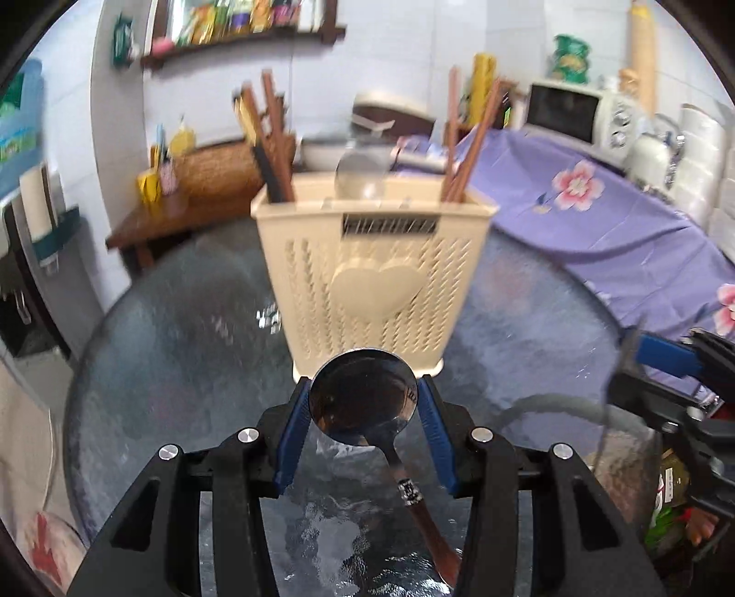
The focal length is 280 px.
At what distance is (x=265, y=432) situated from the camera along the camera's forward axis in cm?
8.0

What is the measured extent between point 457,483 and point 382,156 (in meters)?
0.772

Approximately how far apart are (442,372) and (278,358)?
15.7 centimetres

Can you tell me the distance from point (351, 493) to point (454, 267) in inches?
6.64

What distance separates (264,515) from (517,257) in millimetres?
513

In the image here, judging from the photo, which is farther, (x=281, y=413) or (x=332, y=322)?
(x=332, y=322)

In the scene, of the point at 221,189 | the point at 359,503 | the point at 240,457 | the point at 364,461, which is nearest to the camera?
the point at 240,457

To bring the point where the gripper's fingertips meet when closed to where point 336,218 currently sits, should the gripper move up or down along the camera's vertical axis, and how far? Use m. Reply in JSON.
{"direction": "up", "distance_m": 0.082}

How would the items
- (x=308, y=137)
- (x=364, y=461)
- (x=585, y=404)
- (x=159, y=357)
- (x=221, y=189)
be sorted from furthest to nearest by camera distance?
(x=308, y=137) > (x=221, y=189) > (x=159, y=357) > (x=585, y=404) > (x=364, y=461)

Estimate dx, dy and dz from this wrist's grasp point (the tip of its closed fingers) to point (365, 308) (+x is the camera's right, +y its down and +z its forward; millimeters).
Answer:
(-1, -35, 55)

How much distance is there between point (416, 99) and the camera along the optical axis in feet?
3.182

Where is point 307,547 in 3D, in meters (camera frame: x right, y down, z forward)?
(-0.039, 0.156, 0.132)

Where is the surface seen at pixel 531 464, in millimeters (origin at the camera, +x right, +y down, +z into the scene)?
(48, 45, 62)

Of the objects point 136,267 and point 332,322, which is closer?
point 332,322

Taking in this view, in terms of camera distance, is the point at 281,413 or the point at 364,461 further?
the point at 364,461

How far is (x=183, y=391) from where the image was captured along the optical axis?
218 millimetres

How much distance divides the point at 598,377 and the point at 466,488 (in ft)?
1.000

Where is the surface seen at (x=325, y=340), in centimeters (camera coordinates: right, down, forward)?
(-3.1, 2.3, 20.4)

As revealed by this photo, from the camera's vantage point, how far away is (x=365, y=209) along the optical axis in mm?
140

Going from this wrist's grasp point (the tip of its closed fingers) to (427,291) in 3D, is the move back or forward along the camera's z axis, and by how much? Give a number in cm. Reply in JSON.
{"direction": "forward", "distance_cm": 5.4}

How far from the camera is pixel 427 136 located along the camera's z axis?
0.887 metres

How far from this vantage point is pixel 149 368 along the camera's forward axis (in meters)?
0.232

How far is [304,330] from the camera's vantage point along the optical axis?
0.195 meters

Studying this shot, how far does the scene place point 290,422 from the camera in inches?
3.34

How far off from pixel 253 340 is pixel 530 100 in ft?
3.821

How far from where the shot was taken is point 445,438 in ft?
0.261

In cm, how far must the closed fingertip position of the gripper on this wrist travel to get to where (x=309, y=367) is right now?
10.7
